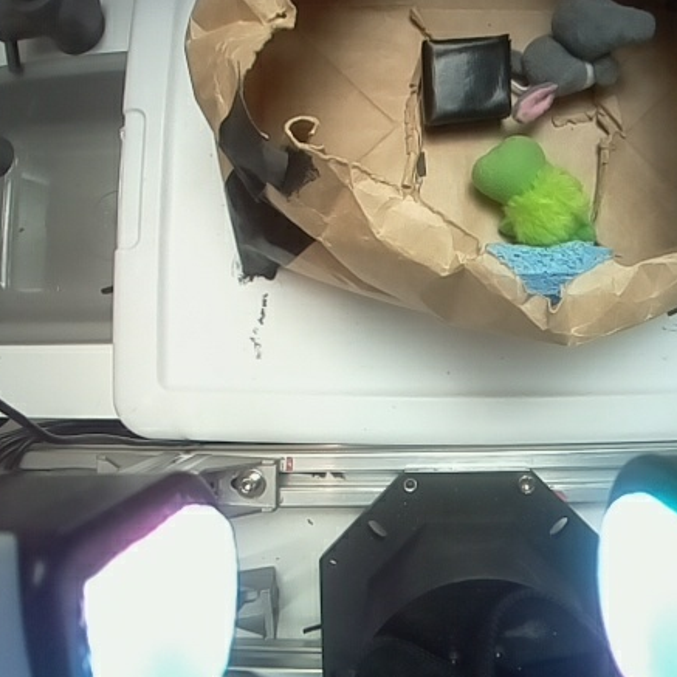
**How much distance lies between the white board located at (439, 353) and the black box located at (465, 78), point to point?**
Straight line: 149 millimetres.

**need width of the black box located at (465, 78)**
Close to 48 millimetres.

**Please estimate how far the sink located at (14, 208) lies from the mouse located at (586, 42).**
My estimate is 368 millimetres.

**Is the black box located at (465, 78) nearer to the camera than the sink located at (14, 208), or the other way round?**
I'd say the black box.

